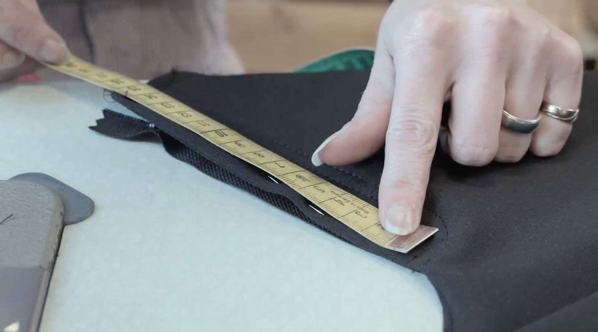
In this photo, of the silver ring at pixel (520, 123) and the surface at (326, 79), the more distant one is the surface at (326, 79).
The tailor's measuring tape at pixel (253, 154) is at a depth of 0.340 m.
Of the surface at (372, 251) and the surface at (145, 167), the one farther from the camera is the surface at (145, 167).
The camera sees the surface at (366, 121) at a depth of 0.347 m.
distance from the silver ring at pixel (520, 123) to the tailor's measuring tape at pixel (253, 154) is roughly 0.129 m
